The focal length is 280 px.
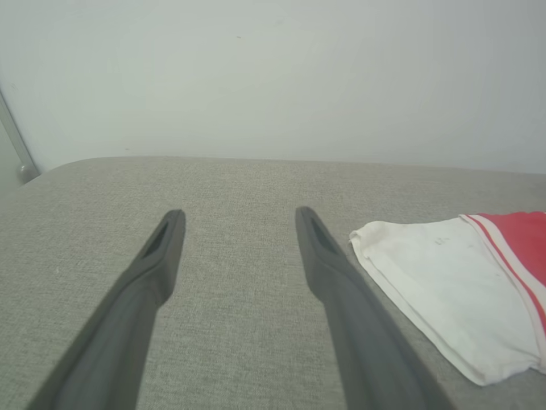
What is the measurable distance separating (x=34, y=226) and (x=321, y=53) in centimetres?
50.6

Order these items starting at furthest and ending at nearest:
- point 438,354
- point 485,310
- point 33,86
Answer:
point 33,86 → point 485,310 → point 438,354

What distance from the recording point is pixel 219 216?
286mm

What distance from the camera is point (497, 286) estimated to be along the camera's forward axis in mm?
222

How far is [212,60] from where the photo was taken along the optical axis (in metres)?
0.513

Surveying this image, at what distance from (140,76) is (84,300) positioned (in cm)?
49.2

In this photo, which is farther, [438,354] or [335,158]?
[335,158]

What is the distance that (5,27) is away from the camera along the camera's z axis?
1.598 ft

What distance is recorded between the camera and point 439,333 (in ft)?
0.620

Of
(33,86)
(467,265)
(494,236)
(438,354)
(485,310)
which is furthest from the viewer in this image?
(33,86)

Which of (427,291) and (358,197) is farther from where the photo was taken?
(358,197)

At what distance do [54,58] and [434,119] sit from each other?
2.559 feet

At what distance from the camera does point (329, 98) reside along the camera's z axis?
0.541 m

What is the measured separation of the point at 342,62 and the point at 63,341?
550 mm

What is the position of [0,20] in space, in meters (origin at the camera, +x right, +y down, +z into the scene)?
(-0.552, -0.374, 0.481)

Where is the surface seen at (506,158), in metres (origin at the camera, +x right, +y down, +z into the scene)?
(0.479, -0.096, 0.586)

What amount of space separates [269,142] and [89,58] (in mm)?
408

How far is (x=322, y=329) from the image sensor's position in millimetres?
189

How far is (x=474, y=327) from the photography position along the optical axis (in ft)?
0.635

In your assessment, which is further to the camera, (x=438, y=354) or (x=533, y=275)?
(x=533, y=275)

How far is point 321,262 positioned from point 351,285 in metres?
0.011

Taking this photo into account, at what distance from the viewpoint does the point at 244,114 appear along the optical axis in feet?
1.861

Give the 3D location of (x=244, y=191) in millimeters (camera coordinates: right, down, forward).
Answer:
(-36, -17, 335)
